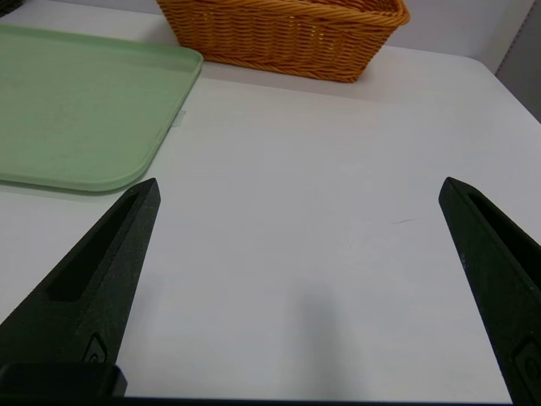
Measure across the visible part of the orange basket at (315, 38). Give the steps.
True span ≈ 23.9 cm
Edge pixels: (178, 41), (385, 41)
Span in pixels = 385 - 178 = 207 px
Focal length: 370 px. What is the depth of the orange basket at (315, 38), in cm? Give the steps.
Depth = focal length · true span / span in pixels = 370 · 23.9 / 207 = 42.7 cm
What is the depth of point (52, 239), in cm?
22.9
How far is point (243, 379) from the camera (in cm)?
17.8
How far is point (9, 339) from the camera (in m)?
0.06
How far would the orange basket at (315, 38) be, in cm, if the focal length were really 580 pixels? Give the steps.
Depth = focal length · true span / span in pixels = 580 · 23.9 / 207 = 67.0 cm
